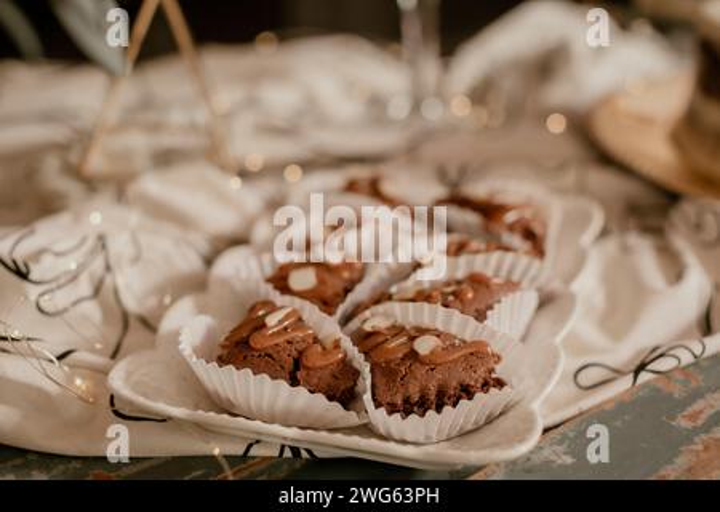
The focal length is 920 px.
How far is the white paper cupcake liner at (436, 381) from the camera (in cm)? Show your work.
Edges: (361, 372), (526, 372)
Physical size ~ 5.6 cm
Size in the image = 526 - 361 = 165 px
Depth = focal length * physical size / size in the image = 920 * 5.6 / 165 = 31.2 cm
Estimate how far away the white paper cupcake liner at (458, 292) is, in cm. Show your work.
Edges: (389, 290), (525, 332)
Physical size ~ 5.8 cm
Size in the image = sqrt((525 - 389)**2 + (332 - 290)**2) = 142 px
Depth = focal length * physical size / size in the image = 920 * 5.8 / 142 = 37.6 cm
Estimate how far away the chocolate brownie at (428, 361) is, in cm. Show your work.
Edges: (365, 360), (507, 384)
Physical size ~ 5.0 cm
Size in the image = sqrt((507 - 365)**2 + (384 - 360)**2) = 144 px
Depth = focal length * physical size / size in the image = 920 * 5.0 / 144 = 31.9 cm
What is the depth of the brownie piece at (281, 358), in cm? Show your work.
Edges: (228, 332), (358, 378)
Physical size ~ 5.0 cm
Size in the image = sqrt((358 - 228)**2 + (378 - 332)**2) = 138 px
Depth = focal length * physical size / size in the image = 920 * 5.0 / 138 = 33.3 cm
